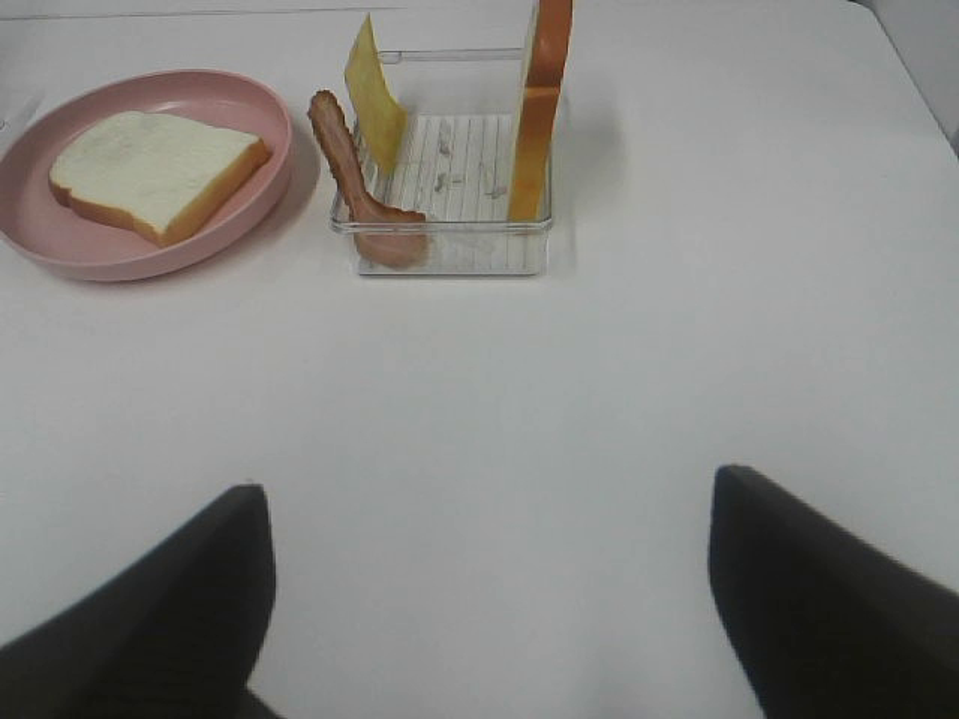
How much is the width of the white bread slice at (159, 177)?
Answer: 122 millimeters
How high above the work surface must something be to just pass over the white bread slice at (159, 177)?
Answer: 30 millimeters
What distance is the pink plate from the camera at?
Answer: 502 millimeters
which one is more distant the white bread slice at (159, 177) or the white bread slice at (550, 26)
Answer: the white bread slice at (159, 177)
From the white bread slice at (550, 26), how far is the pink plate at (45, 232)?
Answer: 354 millimeters
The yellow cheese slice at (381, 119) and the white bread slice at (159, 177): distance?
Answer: 154 millimeters
